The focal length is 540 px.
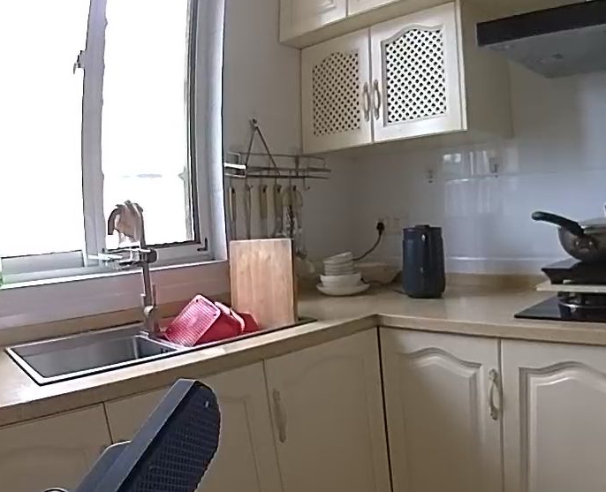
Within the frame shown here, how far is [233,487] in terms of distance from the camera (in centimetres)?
130.6

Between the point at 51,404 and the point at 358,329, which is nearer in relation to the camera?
the point at 51,404

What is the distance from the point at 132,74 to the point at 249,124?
0.479m

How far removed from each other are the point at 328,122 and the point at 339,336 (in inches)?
37.61

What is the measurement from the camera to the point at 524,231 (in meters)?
1.952

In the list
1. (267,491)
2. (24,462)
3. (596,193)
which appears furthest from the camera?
(596,193)

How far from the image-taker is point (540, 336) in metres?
1.366

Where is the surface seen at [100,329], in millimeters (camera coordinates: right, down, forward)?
(-592, 237, 1556)

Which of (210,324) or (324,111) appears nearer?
(210,324)

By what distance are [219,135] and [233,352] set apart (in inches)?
36.37

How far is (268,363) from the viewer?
140.8 cm

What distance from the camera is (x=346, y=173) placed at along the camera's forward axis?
2393mm

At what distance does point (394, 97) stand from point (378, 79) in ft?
0.348

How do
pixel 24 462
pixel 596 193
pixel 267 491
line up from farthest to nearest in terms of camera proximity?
1. pixel 596 193
2. pixel 267 491
3. pixel 24 462

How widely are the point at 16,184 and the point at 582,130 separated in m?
1.885

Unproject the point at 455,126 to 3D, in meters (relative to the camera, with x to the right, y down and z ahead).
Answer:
(0.492, -0.393, 1.791)

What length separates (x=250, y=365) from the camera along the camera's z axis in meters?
1.368

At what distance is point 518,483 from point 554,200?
3.264 ft

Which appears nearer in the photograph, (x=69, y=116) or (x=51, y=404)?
(x=51, y=404)

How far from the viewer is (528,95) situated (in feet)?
6.271

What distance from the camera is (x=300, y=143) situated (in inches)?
88.53

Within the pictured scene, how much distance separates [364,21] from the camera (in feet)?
6.561

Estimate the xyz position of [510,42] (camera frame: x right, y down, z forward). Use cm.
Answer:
(56.9, -58.2, 146.5)
